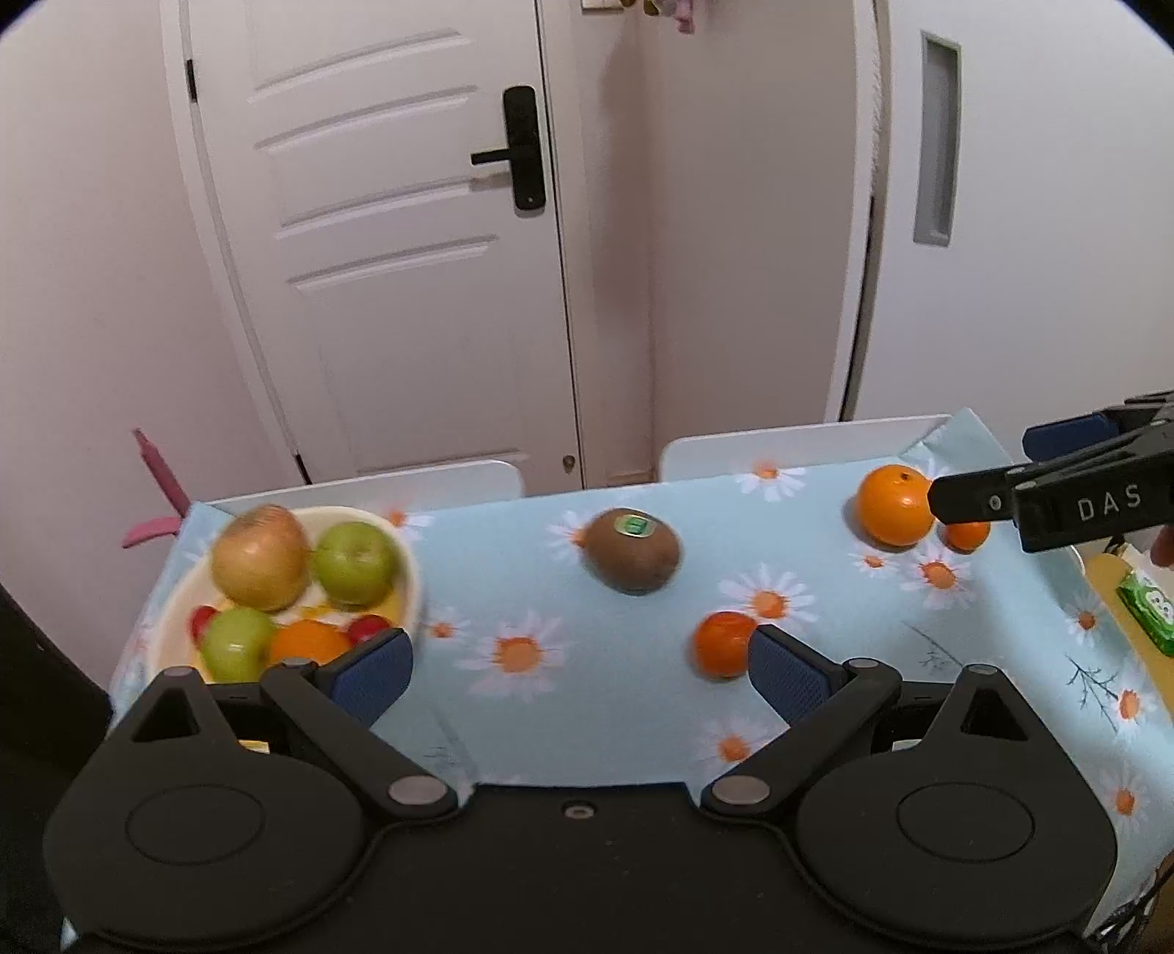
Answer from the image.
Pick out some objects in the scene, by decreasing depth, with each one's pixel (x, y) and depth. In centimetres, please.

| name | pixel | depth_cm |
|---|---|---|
| white door | [403, 310] | 114.3 |
| black door handle | [523, 153] | 93.6 |
| white chair | [742, 452] | 40.4 |
| white chair | [469, 483] | 39.8 |
| orange fruit | [892, 507] | 32.5 |
| orange fruit | [966, 537] | 32.2 |
| brown kiwi | [632, 552] | 32.1 |
| green apple | [356, 563] | 31.1 |
| yellow red apple | [260, 561] | 30.1 |
| small red fruit | [201, 616] | 29.6 |
| round fruit plate | [172, 644] | 28.8 |
| small red fruit | [360, 630] | 28.6 |
| orange fruit | [720, 641] | 27.1 |
| green apple | [235, 643] | 25.6 |
| orange fruit | [321, 642] | 25.2 |

